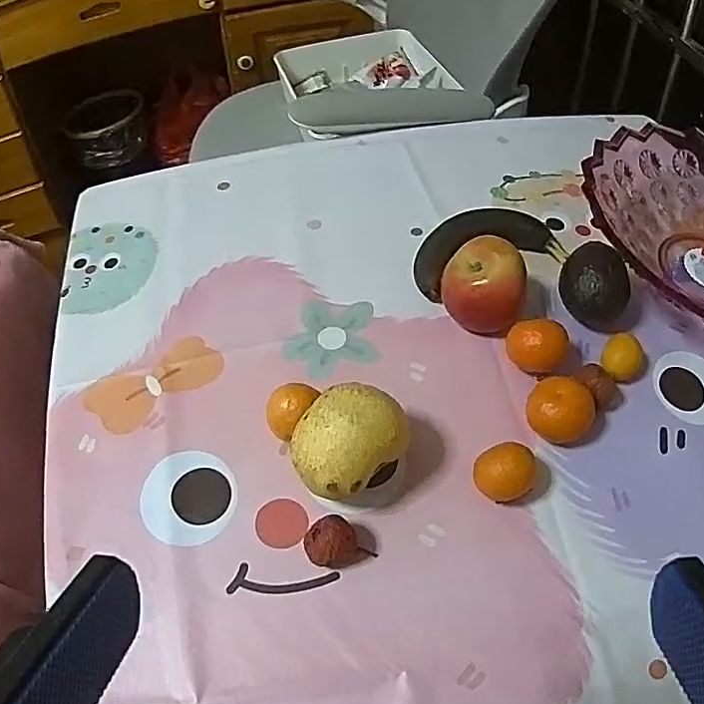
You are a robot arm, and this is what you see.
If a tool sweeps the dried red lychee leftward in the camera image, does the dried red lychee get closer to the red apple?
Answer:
no
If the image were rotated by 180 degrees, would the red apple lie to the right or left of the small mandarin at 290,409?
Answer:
left
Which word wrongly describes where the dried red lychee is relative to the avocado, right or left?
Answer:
right
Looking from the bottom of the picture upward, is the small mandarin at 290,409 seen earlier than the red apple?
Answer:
yes
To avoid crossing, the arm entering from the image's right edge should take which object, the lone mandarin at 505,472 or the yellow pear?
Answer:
the lone mandarin
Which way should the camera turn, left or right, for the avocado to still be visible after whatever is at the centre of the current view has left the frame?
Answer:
right
